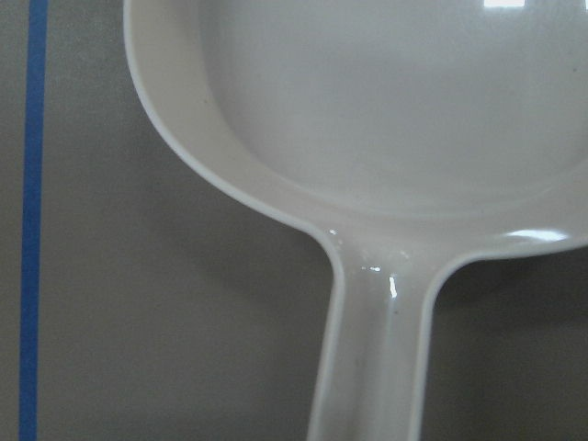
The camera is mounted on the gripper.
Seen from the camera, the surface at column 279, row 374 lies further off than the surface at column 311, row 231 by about 2.1 inches.
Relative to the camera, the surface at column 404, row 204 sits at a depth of 7.4 inches.
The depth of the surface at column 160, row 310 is 8.0 inches.
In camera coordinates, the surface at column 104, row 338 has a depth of 8.1 inches.
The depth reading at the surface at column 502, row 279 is 7.3 inches.
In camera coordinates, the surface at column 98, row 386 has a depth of 8.2 inches.
